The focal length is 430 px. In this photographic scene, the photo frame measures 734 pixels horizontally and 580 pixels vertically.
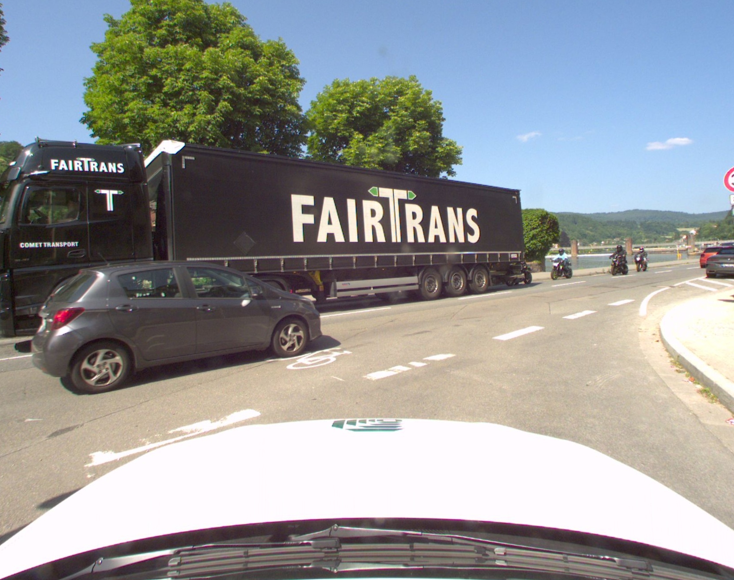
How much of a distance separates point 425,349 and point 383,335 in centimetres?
123

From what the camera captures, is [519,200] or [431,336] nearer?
[431,336]

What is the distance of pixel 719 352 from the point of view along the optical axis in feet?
18.2

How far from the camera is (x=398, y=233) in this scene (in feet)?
43.2

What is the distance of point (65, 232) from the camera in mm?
7754

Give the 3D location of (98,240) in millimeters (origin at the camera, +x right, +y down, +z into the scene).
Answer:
(-5154, -947, 8118)

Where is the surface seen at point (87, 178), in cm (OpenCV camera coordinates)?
(-533, -210, 798)

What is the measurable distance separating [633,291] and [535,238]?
1428 cm

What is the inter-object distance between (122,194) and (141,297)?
13.9 ft

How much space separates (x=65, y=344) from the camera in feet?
15.6

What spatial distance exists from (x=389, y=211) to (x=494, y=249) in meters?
5.43

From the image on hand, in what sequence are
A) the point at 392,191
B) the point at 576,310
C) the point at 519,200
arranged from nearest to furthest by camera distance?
the point at 576,310 → the point at 392,191 → the point at 519,200

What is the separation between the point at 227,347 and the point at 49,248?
4.47 m

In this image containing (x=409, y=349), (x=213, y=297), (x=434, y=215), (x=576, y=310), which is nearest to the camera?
(x=213, y=297)

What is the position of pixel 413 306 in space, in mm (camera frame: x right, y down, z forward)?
(1271, 443, 12119)

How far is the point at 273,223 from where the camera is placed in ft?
34.2

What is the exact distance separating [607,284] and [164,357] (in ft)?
56.4

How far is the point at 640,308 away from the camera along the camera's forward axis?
417 inches

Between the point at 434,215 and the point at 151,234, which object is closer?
the point at 151,234

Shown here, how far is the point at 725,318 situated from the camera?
27.5 ft

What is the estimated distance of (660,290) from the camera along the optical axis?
48.2 feet

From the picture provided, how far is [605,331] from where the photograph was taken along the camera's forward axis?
7.94 metres

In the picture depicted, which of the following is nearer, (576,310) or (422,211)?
(576,310)
